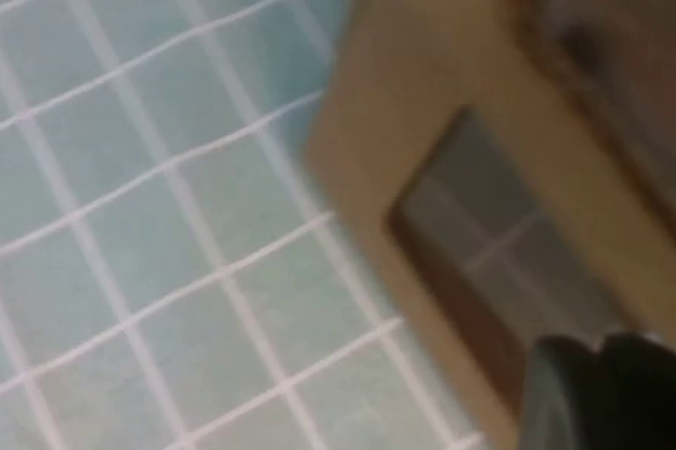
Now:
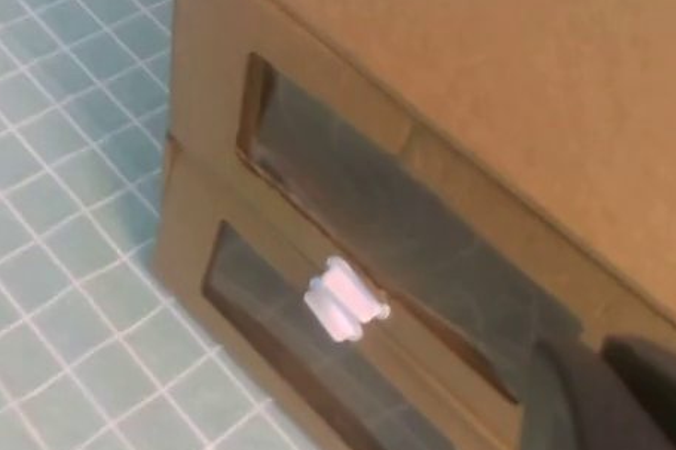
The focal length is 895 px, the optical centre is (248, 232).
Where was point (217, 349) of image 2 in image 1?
[393, 325]
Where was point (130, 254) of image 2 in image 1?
[264, 121]
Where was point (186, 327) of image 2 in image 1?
[344, 271]
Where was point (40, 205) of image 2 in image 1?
[127, 14]
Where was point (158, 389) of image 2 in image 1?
[280, 381]
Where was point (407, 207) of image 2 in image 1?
out of view
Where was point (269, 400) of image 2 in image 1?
[476, 433]
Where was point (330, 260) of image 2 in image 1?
out of view
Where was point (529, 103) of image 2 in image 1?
out of view
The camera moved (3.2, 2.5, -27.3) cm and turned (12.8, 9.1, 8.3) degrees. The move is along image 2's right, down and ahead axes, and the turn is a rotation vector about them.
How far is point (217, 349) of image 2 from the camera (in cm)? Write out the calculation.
Match in image 1: (393, 325)
Lens distortion: small
With the camera's turn undone = (393, 325) rotated by (-12.8, -9.1, -8.3) degrees = (280, 519)
Disparity in y = 519 - 349 = 170 px
Pixels from centre = 519 - 232 = 287 px
Depth = (focal length * move down - pixels from centre * move ahead) / disparity = (895 * 2.5 - 287 * (-27.3)) / 170 = (2237.5 - (-7835.1)) / 170 = 10072.6 / 170 = 59.3 cm
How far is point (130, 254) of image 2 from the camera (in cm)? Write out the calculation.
Match in image 1: (264, 121)
Lens distortion: small
With the camera's turn undone = (264, 121) rotated by (-12.8, -9.1, -8.3) degrees = (119, 331)
Disparity in y = 331 - 254 = 77 px
Pixels from centre = 331 - 232 = 99 px
Depth = (focal length * move down - pixels from centre * move ahead) / disparity = (895 * 2.5 - 99 * (-27.3)) / 77 = (2237.5 - (-2702.7)) / 77 = 4940.2 / 77 = 64.2 cm
